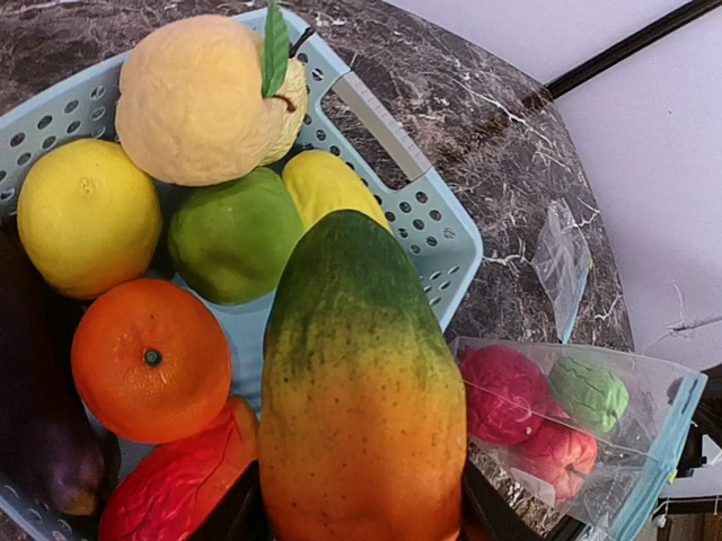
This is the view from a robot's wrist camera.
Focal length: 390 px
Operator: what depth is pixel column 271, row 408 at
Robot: Its depth is about 76 mm.
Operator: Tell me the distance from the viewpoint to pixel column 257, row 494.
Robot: 73 mm.
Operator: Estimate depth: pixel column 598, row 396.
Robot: 192 mm.
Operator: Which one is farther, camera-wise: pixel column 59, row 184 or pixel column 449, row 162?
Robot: Pixel column 449, row 162 is farther.
